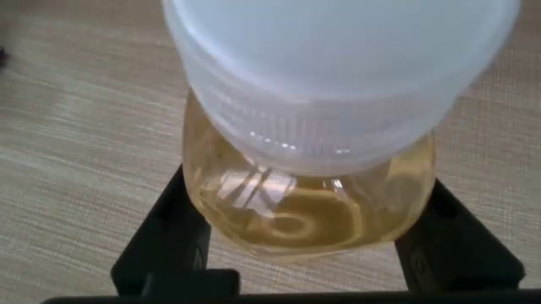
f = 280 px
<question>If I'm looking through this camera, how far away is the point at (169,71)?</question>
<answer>~9.8 in.</answer>
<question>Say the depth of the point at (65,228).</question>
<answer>~8.3 in.</answer>
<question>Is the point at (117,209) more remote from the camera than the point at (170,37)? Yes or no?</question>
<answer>No.</answer>
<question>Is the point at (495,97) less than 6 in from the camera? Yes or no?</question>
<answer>No.</answer>
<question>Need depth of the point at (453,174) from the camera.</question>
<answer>~8.0 in.</answer>
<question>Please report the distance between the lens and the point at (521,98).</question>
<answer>~8.6 in.</answer>
